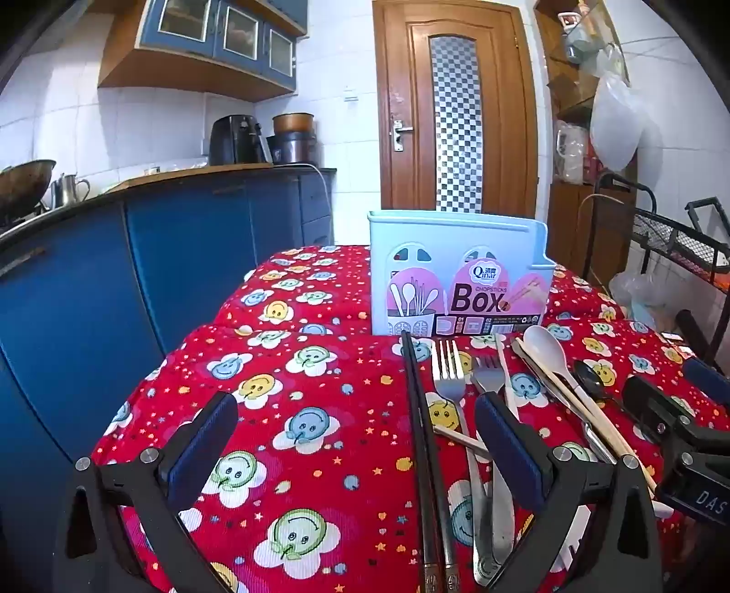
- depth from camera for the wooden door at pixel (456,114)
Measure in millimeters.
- 1140 mm.
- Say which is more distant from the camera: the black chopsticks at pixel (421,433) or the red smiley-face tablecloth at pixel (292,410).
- The red smiley-face tablecloth.
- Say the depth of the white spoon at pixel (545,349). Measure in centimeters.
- 20.6 cm.
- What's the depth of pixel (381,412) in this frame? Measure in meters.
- 0.176 m.
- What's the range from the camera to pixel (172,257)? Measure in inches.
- 23.0 in.
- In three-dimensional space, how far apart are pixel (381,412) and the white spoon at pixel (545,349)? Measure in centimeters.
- 15.4 cm.
